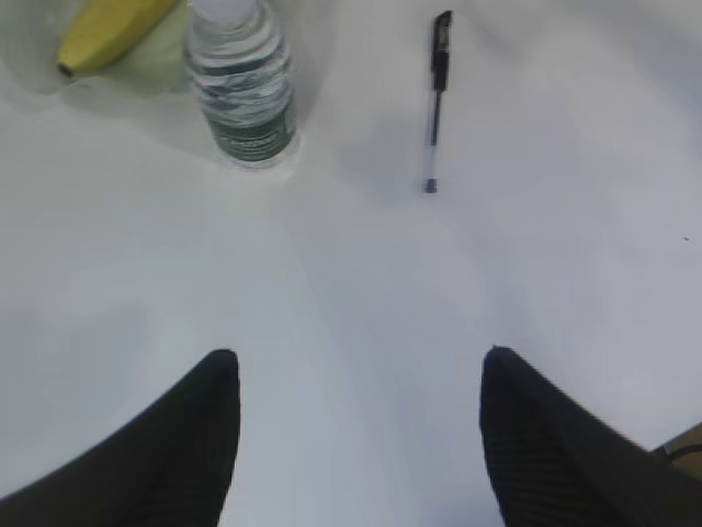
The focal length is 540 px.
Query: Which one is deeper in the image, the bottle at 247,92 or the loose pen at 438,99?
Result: The loose pen.
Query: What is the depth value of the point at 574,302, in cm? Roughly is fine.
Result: About 38 cm.
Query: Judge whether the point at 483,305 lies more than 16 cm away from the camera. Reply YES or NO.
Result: YES.
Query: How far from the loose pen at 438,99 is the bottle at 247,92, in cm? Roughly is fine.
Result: About 18 cm.
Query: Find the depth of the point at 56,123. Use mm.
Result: About 394 mm.
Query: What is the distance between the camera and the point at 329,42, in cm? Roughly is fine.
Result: About 42 cm.
